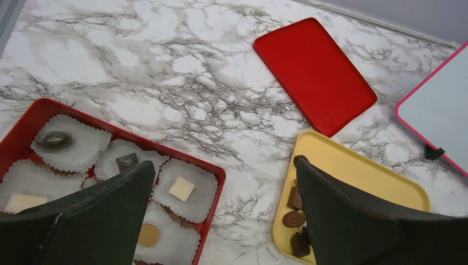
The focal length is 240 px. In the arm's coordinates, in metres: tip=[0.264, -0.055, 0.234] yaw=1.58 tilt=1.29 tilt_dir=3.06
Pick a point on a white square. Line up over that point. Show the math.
White square: pixel (182, 187)
Spot straight below the gripper: (185, 205)
Error right in the picture ≈ -0.007 m
Error up in the picture ≈ 0.024 m
Picture right, in the arm's axes = (cos(yaw), sin(yaw)) = (cos(1.58), sin(1.58)) = (-0.009, 1.000)
Picture up, in the arm's axes = (-sin(yaw), cos(yaw)) = (-1.000, -0.009)
Move = error right × picture right + error up × picture up = -0.007 × (-0.009, 1.000) + 0.024 × (-1.000, -0.009) = (-0.024, -0.007) m
New position = tip + move = (0.264, -0.055) + (-0.024, -0.007) = (0.240, -0.062) m
Length of the move = √((-0.024)² + (-0.007)²) = 0.025 m
Lined up before the move (within 0.02 m)? 0.025 ≥ 0.02, so no
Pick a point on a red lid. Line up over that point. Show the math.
Red lid: pixel (319, 77)
Spot straight below the gripper: (185, 205)
Error right in the picture ≈ 0.262 m
Error up in the picture ≈ 0.275 m
Picture right, in the arm's axes = (cos(yaw), sin(yaw)) = (cos(1.58), sin(1.58)) = (-0.009, 1.000)
Picture up, in the arm's axes = (-sin(yaw), cos(yaw)) = (-1.000, -0.009)
Move = error right × picture right + error up × picture up = 0.262 × (-0.009, 1.000) + 0.275 × (-1.000, -0.009) = (-0.277, 0.260) m
New position = tip + move = (0.264, -0.055) + (-0.277, 0.260) = (-0.013, 0.205) m
Length of the move = √((-0.277)² + 0.260²) = 0.380 m
Lined up before the move (within 0.02 m)? 0.380 ≥ 0.02, so no
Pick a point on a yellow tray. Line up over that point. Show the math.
Yellow tray: pixel (350, 167)
Spot straight below the gripper: (185, 205)
Error right in the picture ≈ 0.304 m
Error up in the picture ≈ 0.082 m
Picture right, in the arm's axes = (cos(yaw), sin(yaw)) = (cos(1.58), sin(1.58)) = (-0.009, 1.000)
Picture up, in the arm's axes = (-sin(yaw), cos(yaw)) = (-1.000, -0.009)
Move = error right × picture right + error up × picture up = 0.304 × (-0.009, 1.000) + 0.082 × (-1.000, -0.009) = (-0.085, 0.303) m
New position = tip + move = (0.264, -0.055) + (-0.085, 0.303) = (0.179, 0.248) m
Length of the move = √((-0.085)² + 0.303²) = 0.315 m
Lined up before the move (within 0.02 m)? 0.315 ≥ 0.02, so no
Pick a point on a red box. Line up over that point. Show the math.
Red box: pixel (46, 107)
Spot straight below the gripper: (185, 205)
Error right in the picture ≈ -0.185 m
Error up in the picture ≈ 0.108 m
Picture right, in the arm's axes = (cos(yaw), sin(yaw)) = (cos(1.58), sin(1.58)) = (-0.009, 1.000)
Picture up, in the arm's axes = (-sin(yaw), cos(yaw)) = (-1.000, -0.009)
Move = error right × picture right + error up × picture up = -0.185 × (-0.009, 1.000) + 0.108 × (-1.000, -0.009) = (-0.106, -0.186) m
New position = tip + move = (0.264, -0.055) + (-0.106, -0.186) = (0.158, -0.241) m
Length of the move = √((-0.106)² + (-0.186)²) = 0.214 m
Lined up before the move (within 0.02 m)? 0.214 ≥ 0.02, so no
